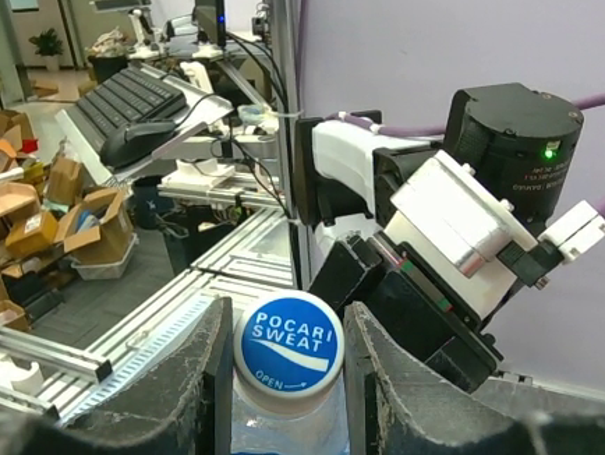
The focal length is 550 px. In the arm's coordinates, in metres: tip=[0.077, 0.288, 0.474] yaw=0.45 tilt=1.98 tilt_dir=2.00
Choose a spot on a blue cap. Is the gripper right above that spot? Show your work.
Blue cap: pixel (290, 337)
Where the gripper would land: (290, 312)
Offset right in the image ~ 0.000 m
Offset up in the image ~ -0.012 m
Image right, in the arm's axes = (cos(yaw), sin(yaw)) = (cos(0.45), sin(0.45)) = (0.900, 0.435)
Image up, in the arm's axes = (-sin(yaw), cos(yaw)) = (-0.435, 0.900)
Move = offset right * image right + offset up * image up = 0.000 * (0.900, 0.435) + (-0.012) * (-0.435, 0.900) = (0.005, -0.011) m
New position = tip + move = (0.077, 0.288) + (0.005, -0.011) = (0.082, 0.277) m
Length of the move = sqrt(0.005**2 + (-0.011)**2) = 0.012 m
Lined up (within 0.02 m)? 0.012 < 0.02, so yes
